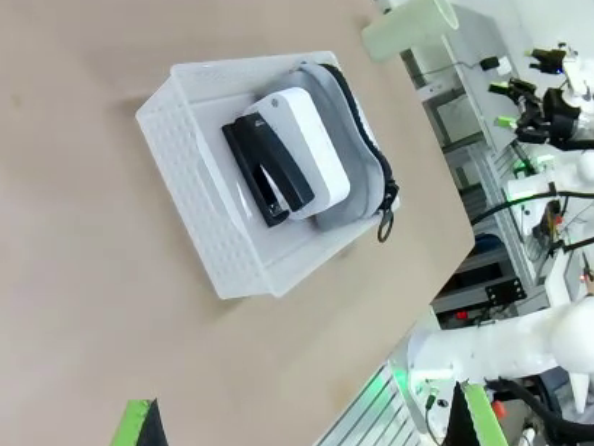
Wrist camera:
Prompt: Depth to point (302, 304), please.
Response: About 57.2 cm.

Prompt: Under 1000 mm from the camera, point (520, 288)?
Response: no

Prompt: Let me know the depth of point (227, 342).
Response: Point (227, 342) sits about 47.6 cm away.

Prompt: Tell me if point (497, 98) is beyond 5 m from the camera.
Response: no

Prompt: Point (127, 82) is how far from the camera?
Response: Depth: 47.1 cm.

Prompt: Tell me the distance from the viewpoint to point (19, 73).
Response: Estimated at 38.3 cm.

